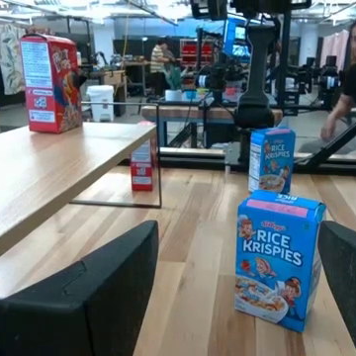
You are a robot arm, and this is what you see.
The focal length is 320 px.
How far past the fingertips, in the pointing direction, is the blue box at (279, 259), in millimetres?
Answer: 154 millimetres.
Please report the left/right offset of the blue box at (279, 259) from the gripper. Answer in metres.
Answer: Right by 0.05 metres.
